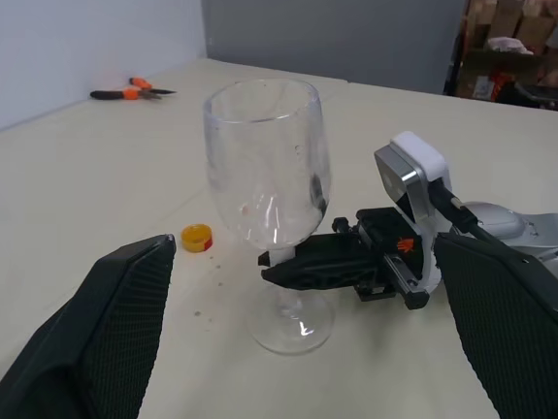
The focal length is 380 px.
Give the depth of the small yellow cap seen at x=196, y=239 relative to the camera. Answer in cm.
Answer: Around 35.9 cm.
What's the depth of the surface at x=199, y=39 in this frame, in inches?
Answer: Somewhere near 34.5 in.
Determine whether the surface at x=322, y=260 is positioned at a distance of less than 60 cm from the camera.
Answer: Yep.
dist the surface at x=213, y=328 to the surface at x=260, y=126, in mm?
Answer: That's roughly 174 mm.
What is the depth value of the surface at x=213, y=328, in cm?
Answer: That's 29.0 cm.
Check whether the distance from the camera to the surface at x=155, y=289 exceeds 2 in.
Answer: Yep.
